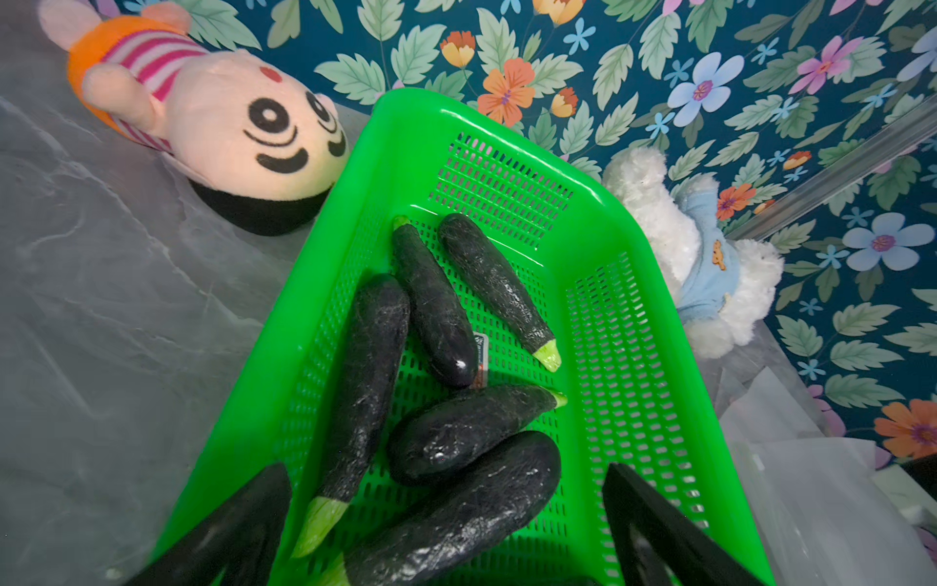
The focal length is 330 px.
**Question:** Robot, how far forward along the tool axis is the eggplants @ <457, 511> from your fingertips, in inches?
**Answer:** 1.7in forward.

